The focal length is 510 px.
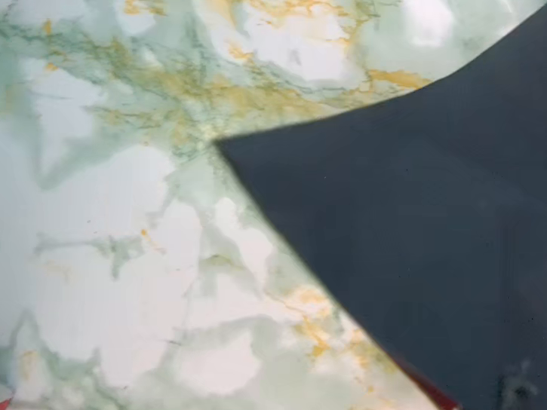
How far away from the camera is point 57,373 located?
302 mm

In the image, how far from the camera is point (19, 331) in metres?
0.309

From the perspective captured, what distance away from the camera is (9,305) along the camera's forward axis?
312mm

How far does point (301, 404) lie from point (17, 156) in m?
0.183

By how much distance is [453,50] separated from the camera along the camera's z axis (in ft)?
0.833

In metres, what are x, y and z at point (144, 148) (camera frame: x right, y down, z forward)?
(-0.060, -0.029, 0.300)

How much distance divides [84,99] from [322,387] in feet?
0.602

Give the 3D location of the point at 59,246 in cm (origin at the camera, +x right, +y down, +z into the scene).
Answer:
(-9.4, 1.5, 30.7)

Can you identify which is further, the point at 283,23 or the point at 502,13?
the point at 283,23

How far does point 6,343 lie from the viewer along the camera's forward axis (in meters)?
0.310

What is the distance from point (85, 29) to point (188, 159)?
0.090 m

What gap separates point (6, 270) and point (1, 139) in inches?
2.40

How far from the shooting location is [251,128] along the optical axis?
0.932ft

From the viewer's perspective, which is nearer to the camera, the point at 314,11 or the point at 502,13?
the point at 502,13

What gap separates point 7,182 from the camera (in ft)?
1.046

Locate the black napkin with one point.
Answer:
[545, 222]

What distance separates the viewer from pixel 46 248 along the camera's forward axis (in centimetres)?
30.9
